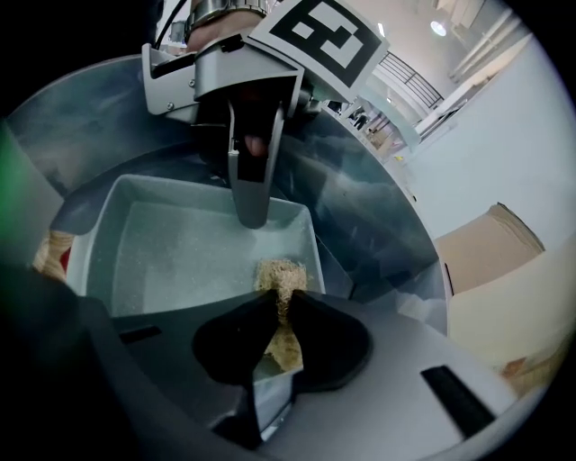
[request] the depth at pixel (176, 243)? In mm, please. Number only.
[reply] 107
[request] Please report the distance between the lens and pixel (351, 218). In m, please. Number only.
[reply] 0.160
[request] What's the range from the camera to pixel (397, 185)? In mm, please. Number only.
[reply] 109
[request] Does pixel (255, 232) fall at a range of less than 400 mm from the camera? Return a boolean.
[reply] True
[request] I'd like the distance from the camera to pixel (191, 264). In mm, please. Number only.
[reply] 108
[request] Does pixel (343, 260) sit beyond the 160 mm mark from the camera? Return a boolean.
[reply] True
